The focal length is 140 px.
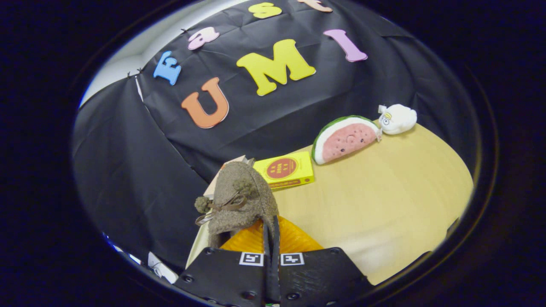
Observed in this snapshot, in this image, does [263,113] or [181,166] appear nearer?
[263,113]

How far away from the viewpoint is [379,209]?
10.52 inches

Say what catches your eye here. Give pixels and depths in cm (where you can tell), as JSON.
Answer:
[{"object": "small white plush", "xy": [396, 119]}, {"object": "yellow flat carton", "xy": [288, 170], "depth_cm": 54.6}, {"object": "fuzzy grey-brown shoe", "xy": [241, 200]}, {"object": "pale panel", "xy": [199, 243], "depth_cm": 26.4}, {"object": "tan table", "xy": [384, 204], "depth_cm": 26.9}, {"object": "watermelon-slice plush", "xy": [345, 138], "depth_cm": 47.9}]

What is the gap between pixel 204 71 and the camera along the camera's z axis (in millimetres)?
604

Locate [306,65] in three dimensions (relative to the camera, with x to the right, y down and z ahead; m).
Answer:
(0.162, -0.560, 0.576)

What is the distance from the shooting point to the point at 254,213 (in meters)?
0.122

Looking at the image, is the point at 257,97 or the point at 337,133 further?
the point at 257,97

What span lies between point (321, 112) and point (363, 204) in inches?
23.70

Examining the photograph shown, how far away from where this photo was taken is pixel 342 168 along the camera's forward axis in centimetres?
48.5

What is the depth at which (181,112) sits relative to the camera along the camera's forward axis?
754 mm

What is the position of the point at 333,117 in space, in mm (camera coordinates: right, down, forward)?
(333, -253, 732)

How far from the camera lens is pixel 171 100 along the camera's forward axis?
69.6 cm

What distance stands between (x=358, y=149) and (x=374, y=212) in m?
0.331

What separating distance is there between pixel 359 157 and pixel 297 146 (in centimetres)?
42.7

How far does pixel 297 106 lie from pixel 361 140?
1.344 ft

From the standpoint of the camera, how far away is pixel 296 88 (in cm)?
65.9

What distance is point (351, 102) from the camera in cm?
66.7

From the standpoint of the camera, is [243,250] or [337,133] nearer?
[243,250]
